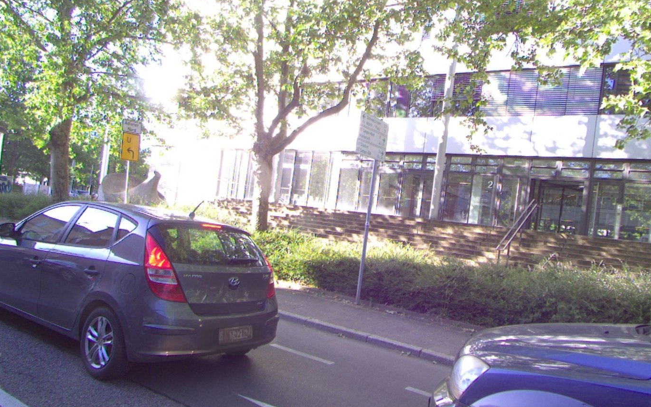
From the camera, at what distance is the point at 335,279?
9.88 meters

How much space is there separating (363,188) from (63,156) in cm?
1496

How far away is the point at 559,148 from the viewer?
19.2 meters

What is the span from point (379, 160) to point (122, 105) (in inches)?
642

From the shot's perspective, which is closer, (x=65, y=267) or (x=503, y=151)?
(x=65, y=267)

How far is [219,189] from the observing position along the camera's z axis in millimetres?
31643

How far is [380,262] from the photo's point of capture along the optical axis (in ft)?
32.6

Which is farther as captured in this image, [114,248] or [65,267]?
[65,267]

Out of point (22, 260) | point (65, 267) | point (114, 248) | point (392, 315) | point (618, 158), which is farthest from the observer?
point (618, 158)

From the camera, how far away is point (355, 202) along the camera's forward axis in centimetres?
2677

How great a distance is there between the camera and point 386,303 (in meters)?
9.15

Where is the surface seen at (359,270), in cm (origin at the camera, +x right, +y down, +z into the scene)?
(72, 136, 985)

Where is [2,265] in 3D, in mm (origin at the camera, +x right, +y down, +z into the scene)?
(-3404, 641, 5225)

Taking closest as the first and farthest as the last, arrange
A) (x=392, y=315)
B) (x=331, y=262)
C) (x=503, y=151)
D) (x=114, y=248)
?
(x=114, y=248) → (x=392, y=315) → (x=331, y=262) → (x=503, y=151)

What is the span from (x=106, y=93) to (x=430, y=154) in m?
14.0

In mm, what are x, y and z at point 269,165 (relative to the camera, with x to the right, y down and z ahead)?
(-1425, -948, 12431)

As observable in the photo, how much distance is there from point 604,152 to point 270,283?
1795cm

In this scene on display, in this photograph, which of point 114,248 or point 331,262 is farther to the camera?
point 331,262

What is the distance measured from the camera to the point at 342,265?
10.1m

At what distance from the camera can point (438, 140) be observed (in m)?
22.5

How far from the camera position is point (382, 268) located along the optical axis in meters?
9.56

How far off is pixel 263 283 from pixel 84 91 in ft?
57.7

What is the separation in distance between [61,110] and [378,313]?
14863mm
